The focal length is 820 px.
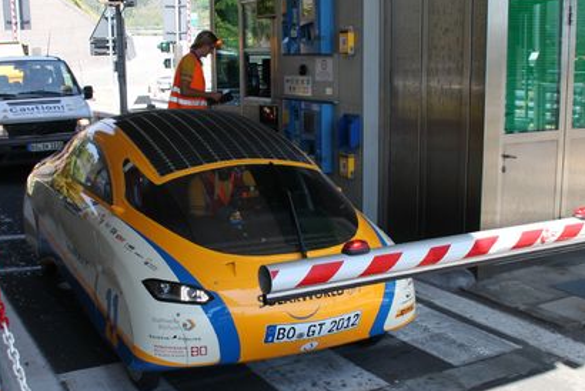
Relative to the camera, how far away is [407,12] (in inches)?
328

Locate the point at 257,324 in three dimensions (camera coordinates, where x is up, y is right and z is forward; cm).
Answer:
(-76, -21, 482)

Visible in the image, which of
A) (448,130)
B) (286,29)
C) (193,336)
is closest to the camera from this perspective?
(193,336)

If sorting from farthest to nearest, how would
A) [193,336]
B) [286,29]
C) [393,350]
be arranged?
1. [286,29]
2. [393,350]
3. [193,336]

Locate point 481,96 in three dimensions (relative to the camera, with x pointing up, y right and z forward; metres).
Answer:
(0.89, 1.69, 7.52)

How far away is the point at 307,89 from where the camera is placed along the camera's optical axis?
952 centimetres

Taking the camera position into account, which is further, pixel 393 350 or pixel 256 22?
pixel 256 22

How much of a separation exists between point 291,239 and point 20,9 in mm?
25433

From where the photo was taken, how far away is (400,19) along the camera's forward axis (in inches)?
332

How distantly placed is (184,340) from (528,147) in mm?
4521

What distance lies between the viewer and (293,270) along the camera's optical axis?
378 cm

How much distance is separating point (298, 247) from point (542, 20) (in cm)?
408

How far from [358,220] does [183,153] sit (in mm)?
1319

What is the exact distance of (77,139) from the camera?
6.82 meters

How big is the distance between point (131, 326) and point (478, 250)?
206 cm

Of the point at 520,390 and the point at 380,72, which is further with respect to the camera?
the point at 380,72

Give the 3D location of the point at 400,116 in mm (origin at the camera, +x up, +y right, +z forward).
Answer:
(811, 1105, 8566)

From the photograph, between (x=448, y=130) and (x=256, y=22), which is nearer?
(x=448, y=130)

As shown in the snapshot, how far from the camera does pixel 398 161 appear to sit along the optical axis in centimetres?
863

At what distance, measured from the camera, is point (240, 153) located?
5.86 metres

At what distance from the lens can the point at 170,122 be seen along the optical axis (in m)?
6.34

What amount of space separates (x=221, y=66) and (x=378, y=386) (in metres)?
7.67

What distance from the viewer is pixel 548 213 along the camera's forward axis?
826 cm
